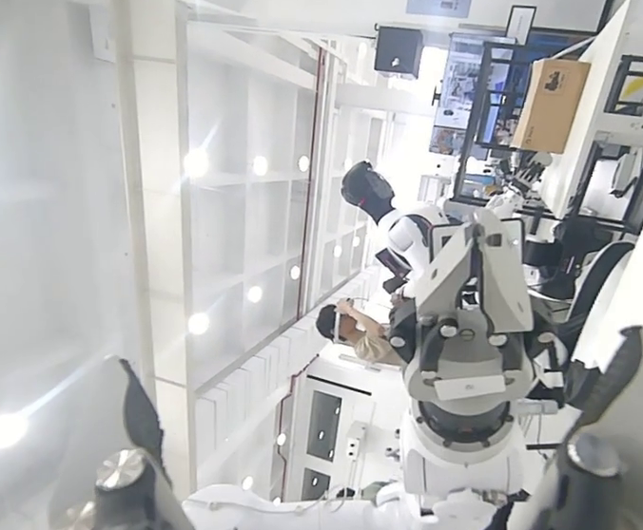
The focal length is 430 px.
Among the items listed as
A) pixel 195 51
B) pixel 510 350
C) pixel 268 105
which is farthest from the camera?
pixel 268 105

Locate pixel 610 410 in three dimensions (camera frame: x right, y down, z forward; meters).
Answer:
(0.055, 0.028, 0.070)

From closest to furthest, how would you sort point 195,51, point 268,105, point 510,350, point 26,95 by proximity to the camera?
point 510,350 → point 26,95 → point 195,51 → point 268,105

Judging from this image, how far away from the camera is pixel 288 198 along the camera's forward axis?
5.107m

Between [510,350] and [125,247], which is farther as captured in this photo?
[125,247]

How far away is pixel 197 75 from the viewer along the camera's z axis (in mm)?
3971

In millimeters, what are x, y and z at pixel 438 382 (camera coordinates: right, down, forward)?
(67, 67, 226)

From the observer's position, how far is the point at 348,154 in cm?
567.8

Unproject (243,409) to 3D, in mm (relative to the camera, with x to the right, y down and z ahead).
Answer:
(-827, 1619, 4650)

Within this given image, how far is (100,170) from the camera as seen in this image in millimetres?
3695

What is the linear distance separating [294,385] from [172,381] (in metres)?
1.738

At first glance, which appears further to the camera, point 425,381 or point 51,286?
point 51,286

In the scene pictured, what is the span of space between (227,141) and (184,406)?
98.05 inches

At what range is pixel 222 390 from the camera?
443.2 cm

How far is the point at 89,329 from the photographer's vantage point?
3.707 metres

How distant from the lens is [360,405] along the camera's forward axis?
5.062 meters

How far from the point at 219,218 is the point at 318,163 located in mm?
1562

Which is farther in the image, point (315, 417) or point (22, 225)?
point (315, 417)

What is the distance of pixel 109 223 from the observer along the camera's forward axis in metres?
3.771

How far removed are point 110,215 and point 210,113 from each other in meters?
1.214

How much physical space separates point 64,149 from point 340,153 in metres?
3.005

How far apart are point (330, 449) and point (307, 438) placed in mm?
329

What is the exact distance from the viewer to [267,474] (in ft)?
17.524
